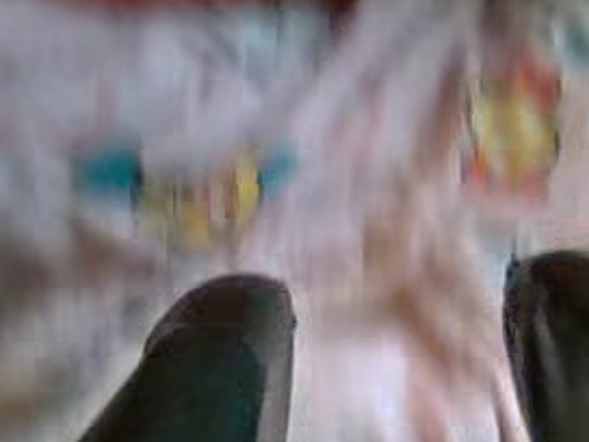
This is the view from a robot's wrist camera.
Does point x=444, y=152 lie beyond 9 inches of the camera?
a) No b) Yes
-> b) Yes
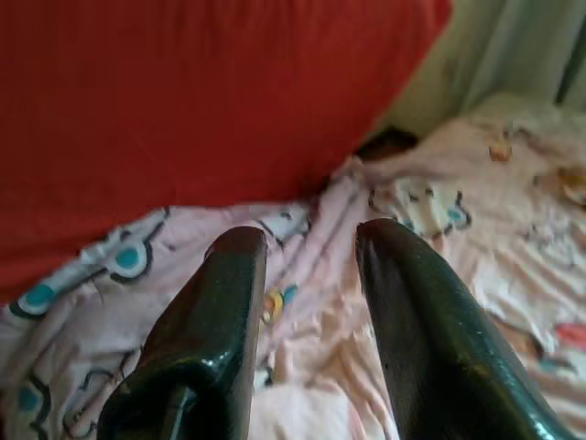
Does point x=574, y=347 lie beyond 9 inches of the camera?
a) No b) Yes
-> b) Yes
